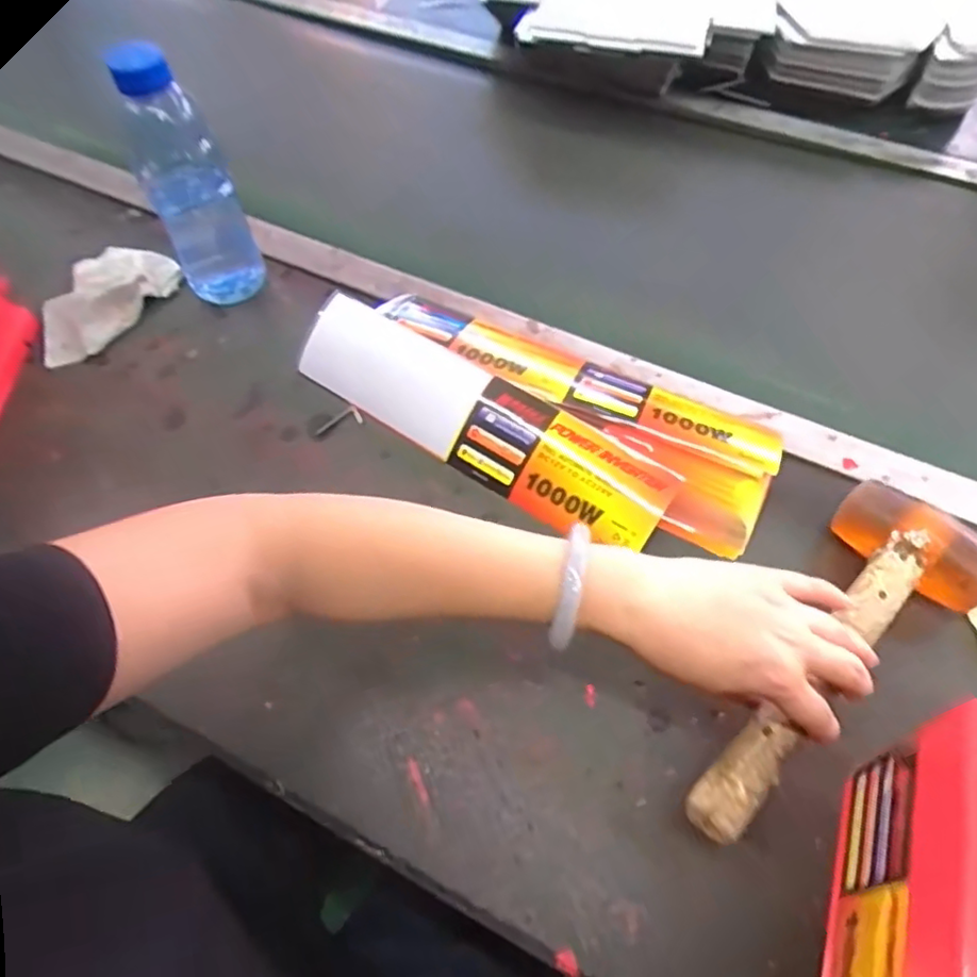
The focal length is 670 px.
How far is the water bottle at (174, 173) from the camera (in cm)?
55.9
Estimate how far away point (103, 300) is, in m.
0.596
